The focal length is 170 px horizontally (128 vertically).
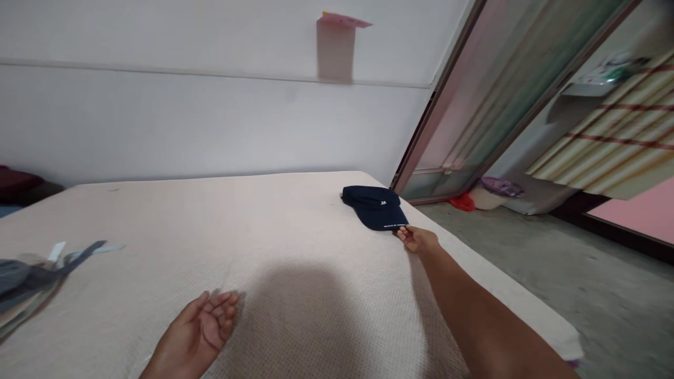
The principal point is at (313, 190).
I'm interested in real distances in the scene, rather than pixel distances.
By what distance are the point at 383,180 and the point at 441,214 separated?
641 mm

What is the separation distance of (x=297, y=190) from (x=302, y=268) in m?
0.355

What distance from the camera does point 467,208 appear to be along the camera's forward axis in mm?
1326

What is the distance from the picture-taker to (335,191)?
2.185 ft

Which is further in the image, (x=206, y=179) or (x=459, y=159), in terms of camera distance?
(x=459, y=159)

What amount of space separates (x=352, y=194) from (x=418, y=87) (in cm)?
71.1

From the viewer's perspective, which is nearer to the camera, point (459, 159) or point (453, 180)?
point (459, 159)

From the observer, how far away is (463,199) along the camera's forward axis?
135.5 centimetres

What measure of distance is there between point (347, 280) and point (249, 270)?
0.713 ft

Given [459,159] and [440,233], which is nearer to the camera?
[440,233]

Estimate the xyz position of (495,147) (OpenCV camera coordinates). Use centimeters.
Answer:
(122.7, -38.1, 112.2)

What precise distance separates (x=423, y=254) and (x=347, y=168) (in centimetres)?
68.7

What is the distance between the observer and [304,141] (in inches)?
30.63

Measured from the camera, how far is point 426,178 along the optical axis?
1.184 m

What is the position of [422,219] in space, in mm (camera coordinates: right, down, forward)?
(375, 131, 568)

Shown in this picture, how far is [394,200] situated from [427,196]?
1041 millimetres

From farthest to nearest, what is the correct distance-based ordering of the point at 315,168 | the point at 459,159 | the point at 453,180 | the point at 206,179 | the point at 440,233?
1. the point at 453,180
2. the point at 459,159
3. the point at 315,168
4. the point at 206,179
5. the point at 440,233

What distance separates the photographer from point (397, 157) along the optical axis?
0.974 meters

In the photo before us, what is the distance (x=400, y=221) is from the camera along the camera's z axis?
533 mm

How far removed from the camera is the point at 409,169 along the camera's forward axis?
997 mm

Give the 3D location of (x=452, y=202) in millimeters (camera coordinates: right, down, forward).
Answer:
(1142, 133, 1357)

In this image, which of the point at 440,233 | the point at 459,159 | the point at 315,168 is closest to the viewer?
the point at 440,233

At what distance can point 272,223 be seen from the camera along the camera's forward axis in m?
0.506
